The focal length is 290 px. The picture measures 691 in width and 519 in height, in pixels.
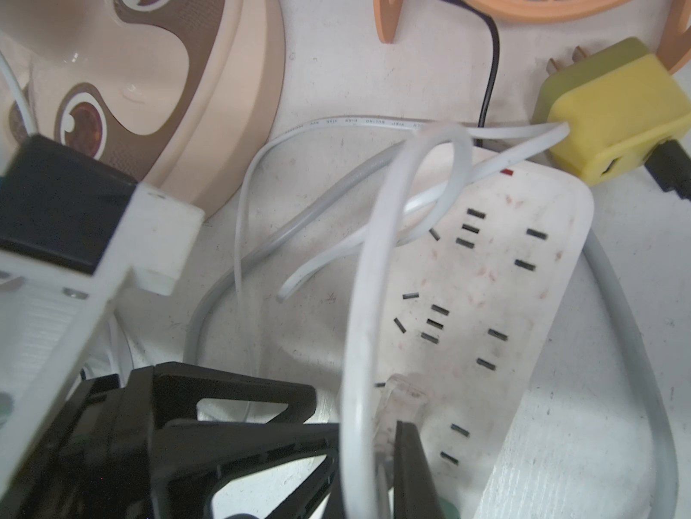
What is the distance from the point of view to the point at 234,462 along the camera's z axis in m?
0.099

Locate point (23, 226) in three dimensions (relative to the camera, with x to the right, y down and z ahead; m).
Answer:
(-0.089, -0.008, 0.080)

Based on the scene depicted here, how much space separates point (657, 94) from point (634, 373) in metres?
0.114

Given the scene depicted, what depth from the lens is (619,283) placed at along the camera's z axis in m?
0.142

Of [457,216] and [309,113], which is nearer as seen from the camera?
[457,216]

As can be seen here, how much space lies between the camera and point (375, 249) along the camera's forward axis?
0.063m

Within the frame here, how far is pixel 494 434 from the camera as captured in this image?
0.125 metres

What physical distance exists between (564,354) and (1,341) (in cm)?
21.7

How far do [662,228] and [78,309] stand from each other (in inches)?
9.36

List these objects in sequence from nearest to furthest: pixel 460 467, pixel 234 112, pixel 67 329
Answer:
pixel 67 329, pixel 460 467, pixel 234 112

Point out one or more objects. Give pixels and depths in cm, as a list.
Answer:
- translucent white plug [398,402]: 12.5 cm
- yellow adapter [613,112]: 11.5 cm

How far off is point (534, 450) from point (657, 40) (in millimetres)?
197

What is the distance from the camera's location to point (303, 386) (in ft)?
0.530

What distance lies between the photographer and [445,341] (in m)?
0.134

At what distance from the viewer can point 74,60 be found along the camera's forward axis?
190mm

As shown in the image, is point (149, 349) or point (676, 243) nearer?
point (676, 243)

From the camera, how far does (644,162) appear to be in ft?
0.407

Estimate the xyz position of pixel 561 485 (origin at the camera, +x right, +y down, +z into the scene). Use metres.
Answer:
(0.107, 0.104, 0.142)
